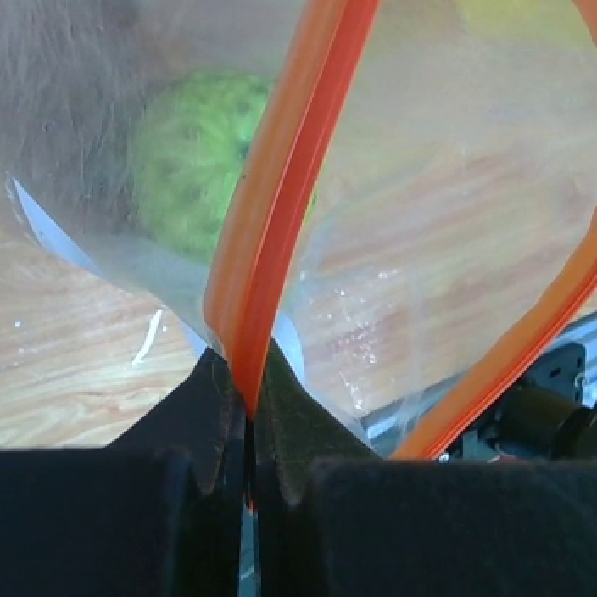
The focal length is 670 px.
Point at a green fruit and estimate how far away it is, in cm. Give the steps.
Pixel: (194, 136)
Edges: (157, 239), (217, 73)
Span in the image = √((217 − 157)² + (239 − 73)²) = 177 px
True span ≈ 9.2 cm
Distance = focal length × true span / span in the image = 670 × 9.2 / 177 = 34.8 cm
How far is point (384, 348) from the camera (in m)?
0.472
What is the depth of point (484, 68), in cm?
44.6
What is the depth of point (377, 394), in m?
0.479
